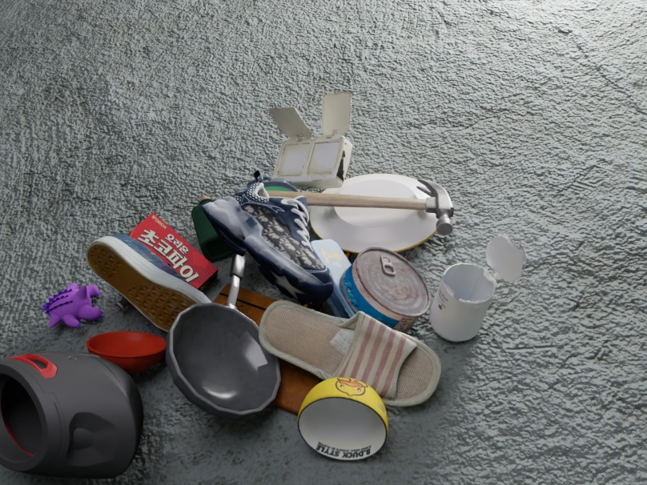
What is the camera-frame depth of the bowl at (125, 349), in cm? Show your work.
Edges: (86, 346), (166, 346)
Physical span across the view ~ 12.3 cm
Span in the image = 166 - 86 = 80 px
Focal length ~ 730 px
Depth = focal length * physical span / span in the image = 730 * 12.3 / 80 = 112.2 cm
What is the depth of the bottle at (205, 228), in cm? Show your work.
Edges: (200, 199), (224, 260)
Physical span across the view ~ 11.6 cm
Span in the image = sqrt((224 - 200)**2 + (260 - 199)**2) = 66 px
Depth = focal length * physical span / span in the image = 730 * 11.6 / 66 = 128.3 cm
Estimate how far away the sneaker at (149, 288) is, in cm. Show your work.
Edges: (99, 238), (182, 311)
Physical span across the view ~ 17.6 cm
Span in the image = sqrt((182 - 99)**2 + (311 - 238)**2) = 111 px
Depth = focal length * physical span / span in the image = 730 * 17.6 / 111 = 115.7 cm
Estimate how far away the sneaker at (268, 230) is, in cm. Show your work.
Edges: (210, 201), (325, 301)
Physical span across the view ~ 23.0 cm
Span in the image = sqrt((325 - 210)**2 + (301 - 201)**2) = 152 px
Depth = focal length * physical span / span in the image = 730 * 23.0 / 152 = 110.5 cm
